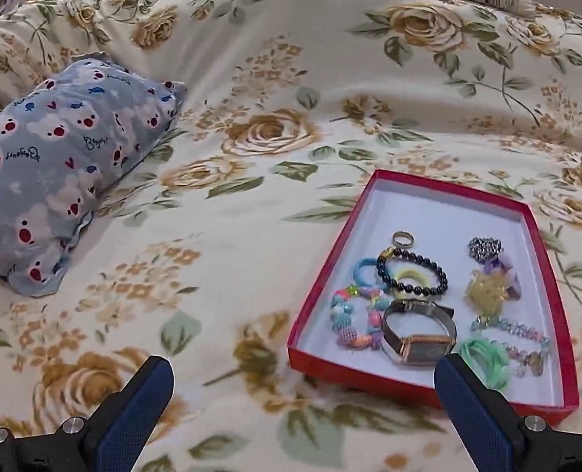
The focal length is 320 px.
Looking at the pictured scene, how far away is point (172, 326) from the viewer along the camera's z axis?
0.911ft

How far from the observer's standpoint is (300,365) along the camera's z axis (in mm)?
199

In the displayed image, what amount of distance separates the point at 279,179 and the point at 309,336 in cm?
30.6

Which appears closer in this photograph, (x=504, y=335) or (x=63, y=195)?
(x=504, y=335)

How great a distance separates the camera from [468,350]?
0.638ft

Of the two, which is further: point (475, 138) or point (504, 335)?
point (475, 138)

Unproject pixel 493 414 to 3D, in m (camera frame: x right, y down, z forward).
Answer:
(0.055, 0.047, 0.063)

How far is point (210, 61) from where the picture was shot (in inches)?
23.84

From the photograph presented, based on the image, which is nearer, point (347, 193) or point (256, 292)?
point (256, 292)

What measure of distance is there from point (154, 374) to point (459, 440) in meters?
0.17

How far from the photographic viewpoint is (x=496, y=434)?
56 millimetres

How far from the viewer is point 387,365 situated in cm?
20.3

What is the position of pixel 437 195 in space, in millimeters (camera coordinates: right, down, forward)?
(189, -55, 377)

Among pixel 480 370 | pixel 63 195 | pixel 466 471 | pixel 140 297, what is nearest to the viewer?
pixel 466 471

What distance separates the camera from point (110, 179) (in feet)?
1.72

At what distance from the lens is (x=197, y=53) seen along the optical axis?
0.61 metres

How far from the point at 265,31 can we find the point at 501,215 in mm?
547

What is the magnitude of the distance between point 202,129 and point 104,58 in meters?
0.34

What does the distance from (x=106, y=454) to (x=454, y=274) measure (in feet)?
0.97

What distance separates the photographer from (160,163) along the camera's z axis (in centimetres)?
58.8

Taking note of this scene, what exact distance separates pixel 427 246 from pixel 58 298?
444 mm

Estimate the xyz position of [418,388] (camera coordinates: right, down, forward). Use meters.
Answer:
(0.075, 0.089, 0.160)

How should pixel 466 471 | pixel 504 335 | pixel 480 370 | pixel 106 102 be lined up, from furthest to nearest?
pixel 106 102 > pixel 504 335 > pixel 480 370 > pixel 466 471
